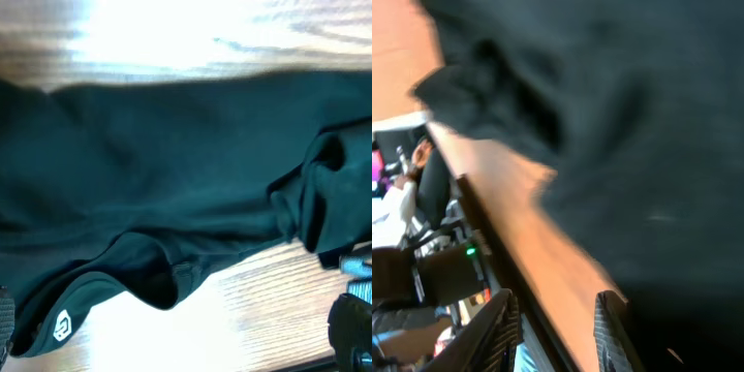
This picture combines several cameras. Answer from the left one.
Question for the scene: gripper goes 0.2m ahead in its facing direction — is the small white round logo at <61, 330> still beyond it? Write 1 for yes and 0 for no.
0
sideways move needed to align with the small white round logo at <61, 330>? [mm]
left by 78mm
